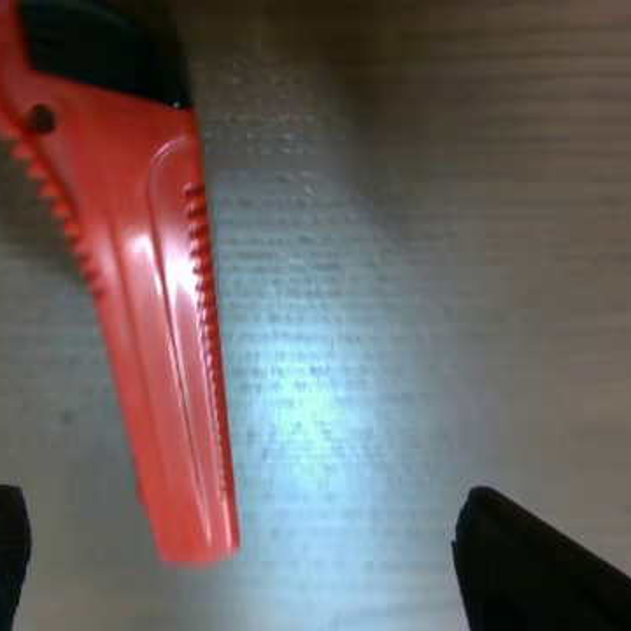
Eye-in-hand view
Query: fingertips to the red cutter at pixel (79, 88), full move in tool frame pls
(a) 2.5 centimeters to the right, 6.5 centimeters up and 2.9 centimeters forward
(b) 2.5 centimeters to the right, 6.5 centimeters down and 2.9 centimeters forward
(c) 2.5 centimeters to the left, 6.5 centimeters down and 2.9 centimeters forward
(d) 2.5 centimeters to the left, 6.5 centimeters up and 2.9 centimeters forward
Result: (d) 2.5 centimeters to the left, 6.5 centimeters up and 2.9 centimeters forward
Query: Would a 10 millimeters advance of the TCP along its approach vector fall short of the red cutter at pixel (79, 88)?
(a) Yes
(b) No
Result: (a) Yes
